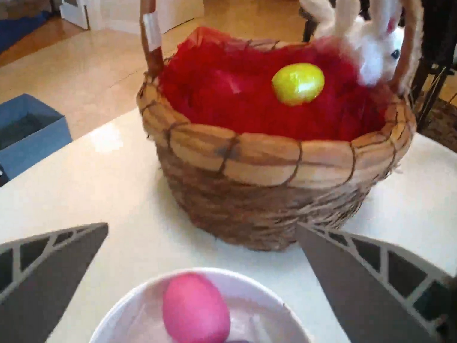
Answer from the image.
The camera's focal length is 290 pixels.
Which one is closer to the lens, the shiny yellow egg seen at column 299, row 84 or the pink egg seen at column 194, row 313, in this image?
pink egg
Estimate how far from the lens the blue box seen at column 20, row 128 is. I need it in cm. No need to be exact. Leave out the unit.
141
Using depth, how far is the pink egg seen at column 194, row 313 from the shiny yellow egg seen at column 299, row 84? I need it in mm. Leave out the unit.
180
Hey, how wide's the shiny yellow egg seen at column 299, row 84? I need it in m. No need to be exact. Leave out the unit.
0.04
